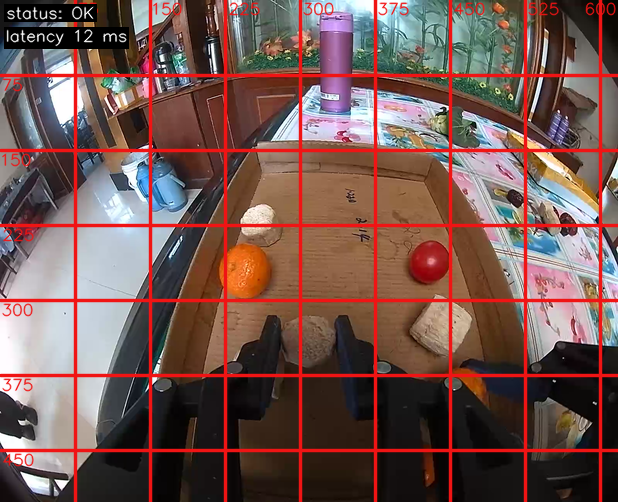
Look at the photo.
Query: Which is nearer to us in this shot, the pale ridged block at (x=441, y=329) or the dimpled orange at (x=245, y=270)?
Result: pale ridged block
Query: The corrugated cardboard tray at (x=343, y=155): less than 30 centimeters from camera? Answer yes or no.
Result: Yes
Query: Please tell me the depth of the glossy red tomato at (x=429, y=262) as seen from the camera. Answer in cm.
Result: 14.9
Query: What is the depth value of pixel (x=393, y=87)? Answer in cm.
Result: 95.3
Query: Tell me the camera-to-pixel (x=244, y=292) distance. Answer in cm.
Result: 14.7
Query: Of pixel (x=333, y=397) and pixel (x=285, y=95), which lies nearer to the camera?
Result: pixel (x=333, y=397)
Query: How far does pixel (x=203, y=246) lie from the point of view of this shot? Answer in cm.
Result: 15.0
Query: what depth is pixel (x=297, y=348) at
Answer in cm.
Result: 11.1
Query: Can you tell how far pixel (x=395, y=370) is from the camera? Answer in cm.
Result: 7.4
